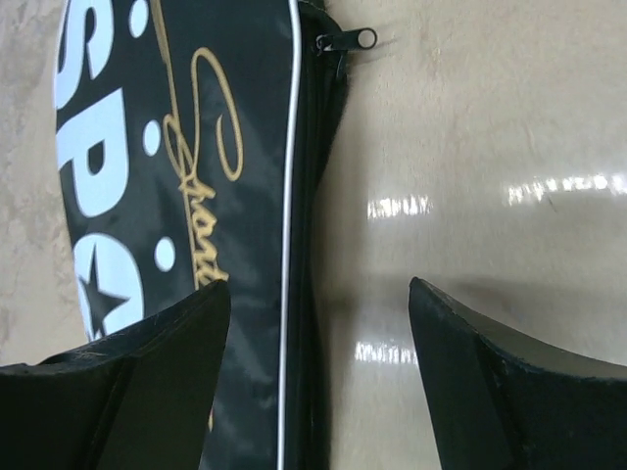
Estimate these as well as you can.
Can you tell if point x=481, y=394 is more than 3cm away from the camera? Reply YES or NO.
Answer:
YES
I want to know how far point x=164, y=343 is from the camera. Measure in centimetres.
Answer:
8.6cm
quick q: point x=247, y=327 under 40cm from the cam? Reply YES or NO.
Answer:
YES
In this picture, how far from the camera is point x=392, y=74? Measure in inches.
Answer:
6.8in
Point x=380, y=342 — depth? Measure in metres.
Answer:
0.182m
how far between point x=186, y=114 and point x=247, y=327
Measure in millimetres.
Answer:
117mm
